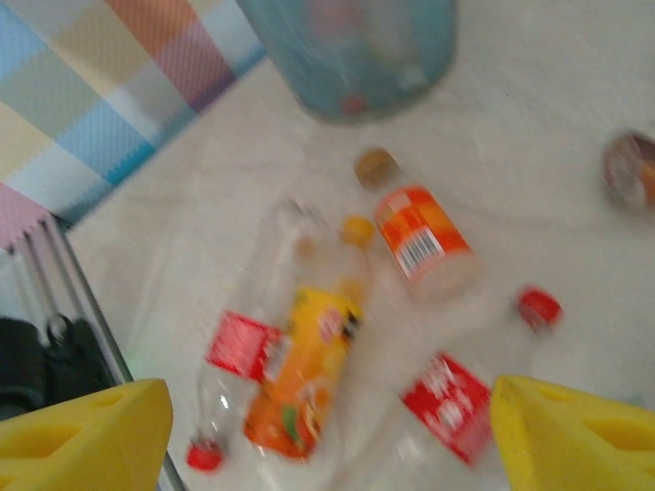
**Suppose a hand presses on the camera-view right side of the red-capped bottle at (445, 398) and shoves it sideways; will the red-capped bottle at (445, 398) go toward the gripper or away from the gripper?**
toward the gripper

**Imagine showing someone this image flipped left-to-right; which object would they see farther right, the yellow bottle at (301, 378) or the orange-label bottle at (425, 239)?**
the yellow bottle

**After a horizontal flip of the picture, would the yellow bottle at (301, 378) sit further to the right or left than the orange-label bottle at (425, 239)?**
right

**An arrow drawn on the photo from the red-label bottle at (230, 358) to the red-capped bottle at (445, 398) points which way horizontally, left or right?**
right

